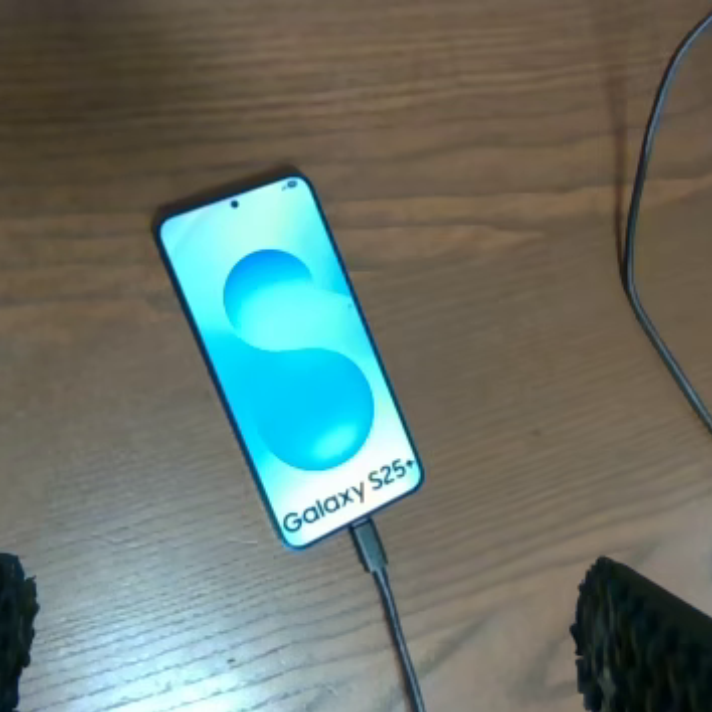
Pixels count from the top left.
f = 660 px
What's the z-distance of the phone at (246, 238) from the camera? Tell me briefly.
Close to 287 millimetres.
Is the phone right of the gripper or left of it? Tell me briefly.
That's left.
